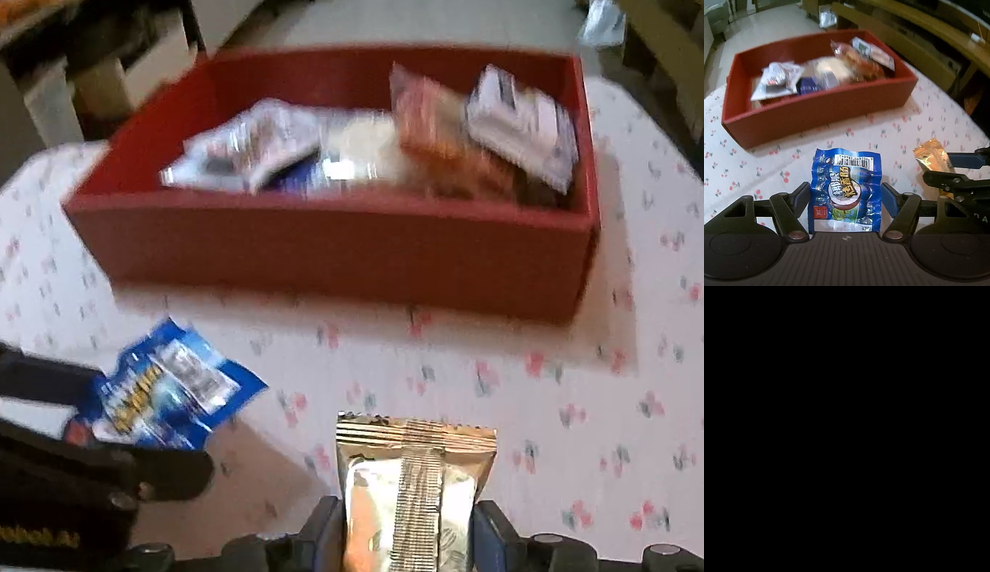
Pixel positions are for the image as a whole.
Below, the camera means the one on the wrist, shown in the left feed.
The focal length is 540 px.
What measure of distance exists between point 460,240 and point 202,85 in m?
0.276

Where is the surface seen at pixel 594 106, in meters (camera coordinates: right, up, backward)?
(0.197, 0.161, -0.409)

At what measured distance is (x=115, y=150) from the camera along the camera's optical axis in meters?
0.321

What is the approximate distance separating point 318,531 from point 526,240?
0.163 meters

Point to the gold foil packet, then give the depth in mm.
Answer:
(411, 534), 123 mm

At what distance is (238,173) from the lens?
318 millimetres

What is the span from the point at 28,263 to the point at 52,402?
231 mm

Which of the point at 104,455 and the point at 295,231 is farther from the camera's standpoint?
the point at 295,231

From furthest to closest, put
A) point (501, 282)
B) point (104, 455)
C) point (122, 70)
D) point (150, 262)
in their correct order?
point (122, 70), point (150, 262), point (501, 282), point (104, 455)

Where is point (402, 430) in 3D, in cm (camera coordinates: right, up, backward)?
(1.3, -3.9, -14.2)

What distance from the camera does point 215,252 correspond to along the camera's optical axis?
286 mm

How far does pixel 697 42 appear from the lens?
0.428m

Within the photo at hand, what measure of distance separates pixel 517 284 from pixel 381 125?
0.391 feet

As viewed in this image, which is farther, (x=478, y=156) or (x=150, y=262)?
(x=150, y=262)

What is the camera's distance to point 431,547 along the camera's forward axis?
121 millimetres

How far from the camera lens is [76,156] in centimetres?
46.8

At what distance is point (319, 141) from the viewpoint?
0.345 meters

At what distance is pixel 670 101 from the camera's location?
70.6cm
